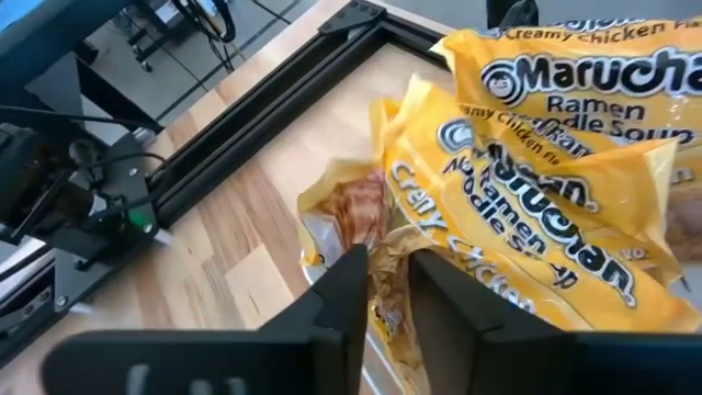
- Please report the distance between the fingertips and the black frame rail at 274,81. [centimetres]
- 34.9 centimetres
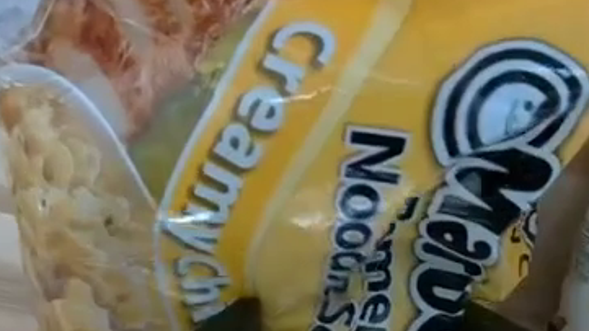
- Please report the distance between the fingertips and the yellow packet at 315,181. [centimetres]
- 3.7 centimetres
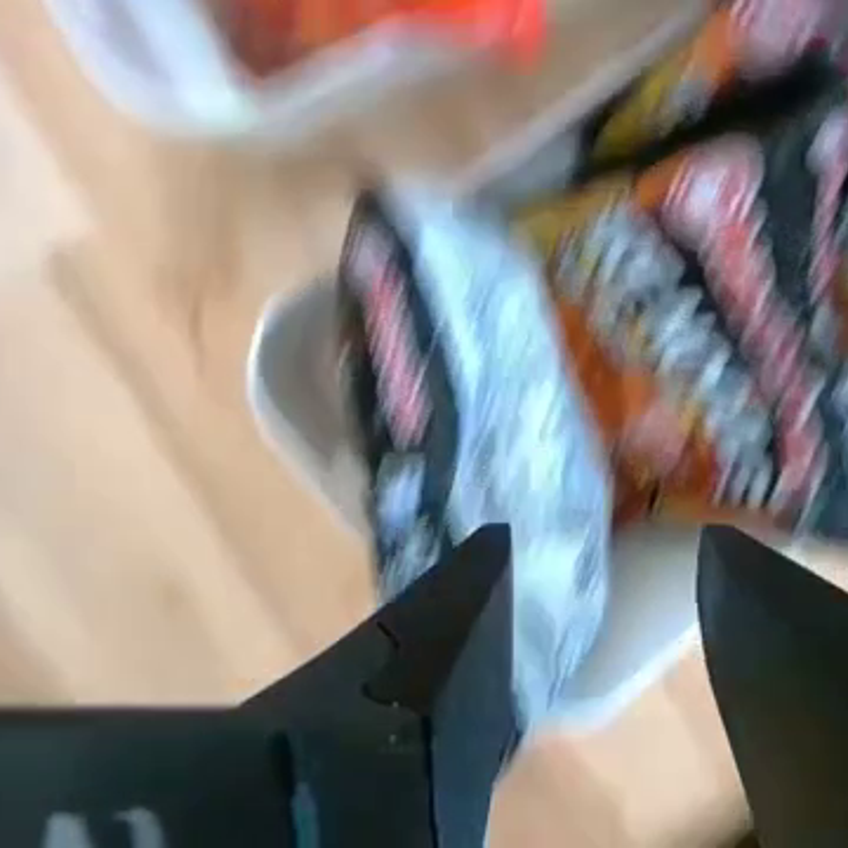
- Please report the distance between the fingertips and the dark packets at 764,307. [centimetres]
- 11.2 centimetres
